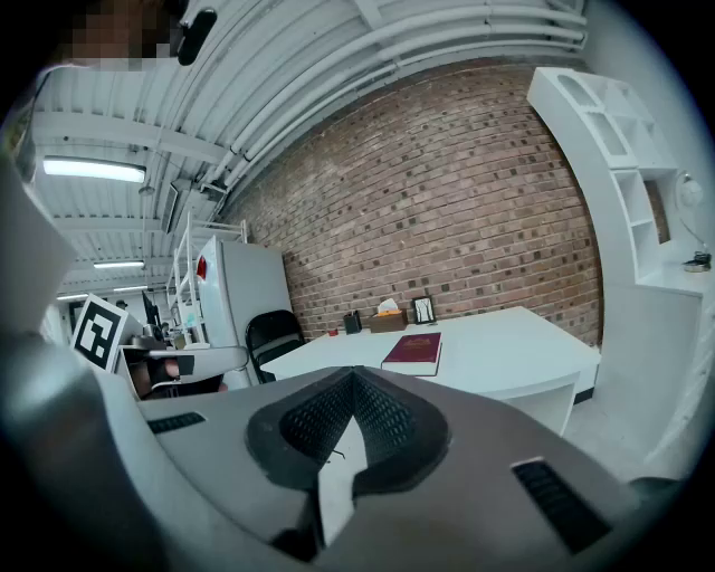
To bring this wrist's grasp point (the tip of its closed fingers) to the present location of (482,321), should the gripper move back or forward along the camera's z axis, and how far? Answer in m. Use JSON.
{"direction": "forward", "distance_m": 0.557}

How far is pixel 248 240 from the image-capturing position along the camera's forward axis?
1.727 meters

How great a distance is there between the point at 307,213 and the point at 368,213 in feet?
1.739

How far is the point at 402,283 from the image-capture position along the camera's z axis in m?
0.967

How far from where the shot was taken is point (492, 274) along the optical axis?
734mm

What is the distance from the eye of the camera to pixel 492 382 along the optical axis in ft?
0.930

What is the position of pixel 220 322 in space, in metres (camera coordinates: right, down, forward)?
(-0.847, 0.255, 0.880)

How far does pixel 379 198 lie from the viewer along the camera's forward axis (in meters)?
0.991

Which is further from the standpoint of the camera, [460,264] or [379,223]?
[379,223]

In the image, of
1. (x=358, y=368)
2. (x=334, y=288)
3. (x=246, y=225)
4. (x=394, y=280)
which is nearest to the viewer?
(x=358, y=368)

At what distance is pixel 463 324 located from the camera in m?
0.700

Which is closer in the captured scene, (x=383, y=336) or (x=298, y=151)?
(x=383, y=336)

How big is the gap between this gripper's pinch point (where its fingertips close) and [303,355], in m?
0.803

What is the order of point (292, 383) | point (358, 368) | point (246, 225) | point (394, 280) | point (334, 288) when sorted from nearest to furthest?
point (292, 383)
point (358, 368)
point (394, 280)
point (334, 288)
point (246, 225)

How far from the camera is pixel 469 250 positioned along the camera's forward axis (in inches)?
30.74

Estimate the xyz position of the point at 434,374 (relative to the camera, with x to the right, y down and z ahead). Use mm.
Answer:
(206, 246, 389)

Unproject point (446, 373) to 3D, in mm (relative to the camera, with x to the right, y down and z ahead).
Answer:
(242, 245, 387)

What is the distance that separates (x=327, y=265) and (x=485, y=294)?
1007 millimetres

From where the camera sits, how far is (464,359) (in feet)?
1.393

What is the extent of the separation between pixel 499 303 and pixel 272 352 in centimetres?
138.5

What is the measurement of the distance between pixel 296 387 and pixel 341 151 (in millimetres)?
1461

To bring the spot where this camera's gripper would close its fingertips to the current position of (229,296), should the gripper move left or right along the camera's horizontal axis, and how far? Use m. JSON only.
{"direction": "left", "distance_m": 0.765}

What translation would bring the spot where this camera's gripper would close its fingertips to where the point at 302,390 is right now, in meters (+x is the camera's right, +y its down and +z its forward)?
(-0.017, -0.003, -0.039)

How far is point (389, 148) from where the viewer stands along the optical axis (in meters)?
0.927

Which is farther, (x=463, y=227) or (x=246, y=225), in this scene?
(x=246, y=225)

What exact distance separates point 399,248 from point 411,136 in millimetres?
744

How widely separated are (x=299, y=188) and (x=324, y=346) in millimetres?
1271
